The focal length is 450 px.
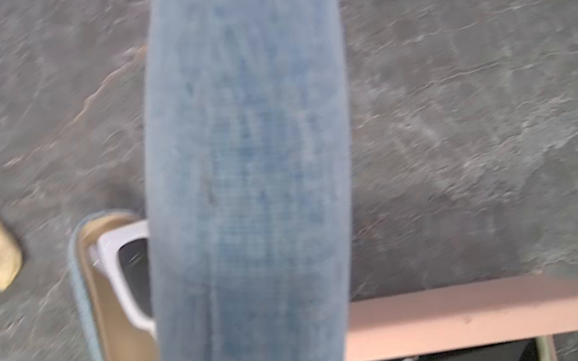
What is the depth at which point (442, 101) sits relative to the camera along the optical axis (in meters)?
0.326

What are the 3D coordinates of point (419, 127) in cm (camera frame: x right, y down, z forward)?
(8.7, -3.2, 32.1)

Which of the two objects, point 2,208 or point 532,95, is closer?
point 2,208

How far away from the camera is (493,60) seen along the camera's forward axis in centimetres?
33.4

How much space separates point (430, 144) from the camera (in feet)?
1.047

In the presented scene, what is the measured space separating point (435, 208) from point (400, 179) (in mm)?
29

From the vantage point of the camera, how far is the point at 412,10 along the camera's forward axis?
0.340 meters

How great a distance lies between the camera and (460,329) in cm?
21.2

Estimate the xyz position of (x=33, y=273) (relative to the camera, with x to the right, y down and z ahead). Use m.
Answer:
(-0.175, 0.059, 0.287)

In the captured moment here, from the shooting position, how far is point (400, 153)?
0.317 metres

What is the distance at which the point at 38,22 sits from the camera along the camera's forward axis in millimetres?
326

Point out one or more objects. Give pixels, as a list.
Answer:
- blue fabric glasses case [246,178]

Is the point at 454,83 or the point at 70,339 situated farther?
the point at 454,83

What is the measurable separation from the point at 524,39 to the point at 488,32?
25 mm

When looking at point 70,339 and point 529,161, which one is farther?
point 529,161

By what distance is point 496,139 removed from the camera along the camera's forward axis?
0.322 metres

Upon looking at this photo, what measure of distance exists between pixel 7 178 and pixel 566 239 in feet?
1.247

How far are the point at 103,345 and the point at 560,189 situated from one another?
303 millimetres
